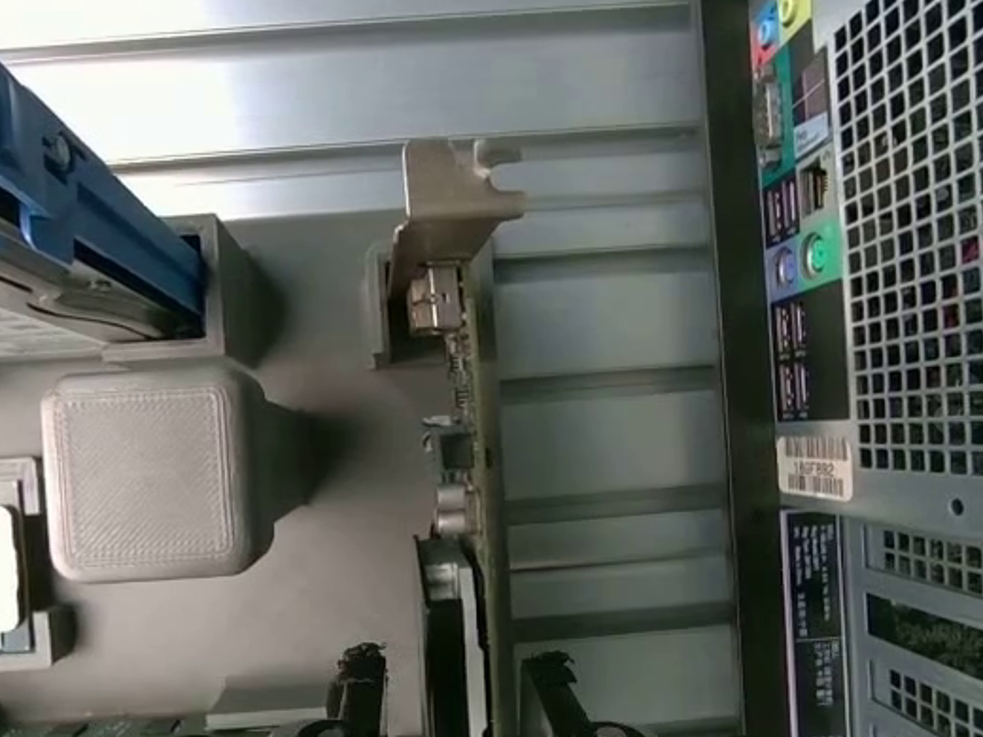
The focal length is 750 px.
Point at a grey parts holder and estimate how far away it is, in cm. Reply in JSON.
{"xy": [174, 465], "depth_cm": 9.9}
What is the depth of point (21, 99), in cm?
10.0
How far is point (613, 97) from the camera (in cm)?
24.1
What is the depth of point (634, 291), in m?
0.244
